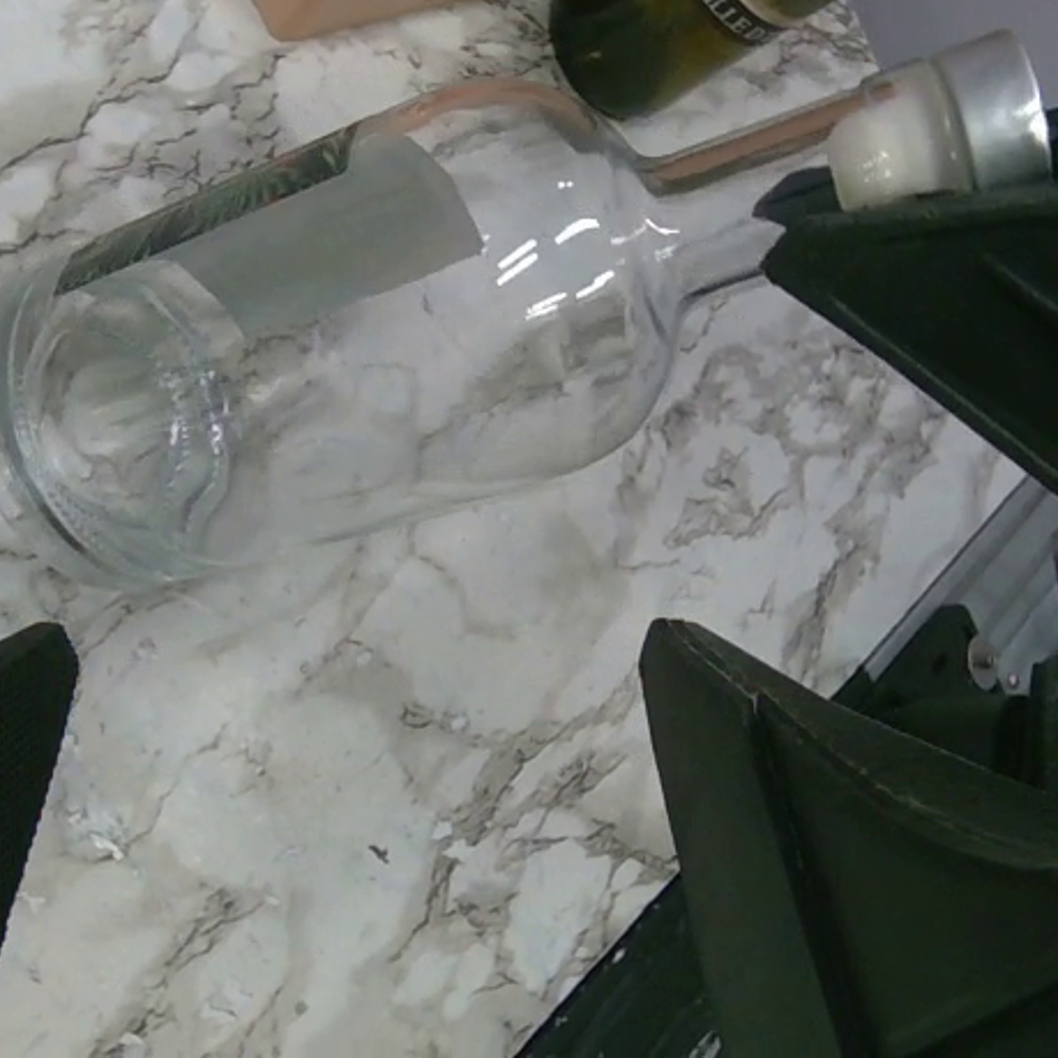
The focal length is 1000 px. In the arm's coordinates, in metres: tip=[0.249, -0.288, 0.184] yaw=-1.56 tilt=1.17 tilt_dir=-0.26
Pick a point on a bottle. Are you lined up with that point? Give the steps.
Bottle: at (662, 14)
Going straight down, the gripper lands at: (58, 693)
Error right in the image ≈ 0.197 m
Error up in the image ≈ 0.267 m
Image right, in the arm's axes = (cos(yaw), sin(yaw)) = (cos(-1.56), sin(-1.56)) = (0.011, -1.000)
Image up, in the arm's axes = (-sin(yaw), cos(yaw)) = (1.000, 0.011)
Move = error right × image right + error up × image up = 0.197 × (0.011, -1.000) + 0.267 × (1.000, 0.011) = (0.269, -0.194) m
New position = tip + move = (0.249, -0.288) + (0.269, -0.194) = (0.518, -0.482) m
Distance to move = √(0.269² + (-0.194)²) = 0.332 m
Lined up (within 0.02 m)? 0.332 ≥ 0.02, so no
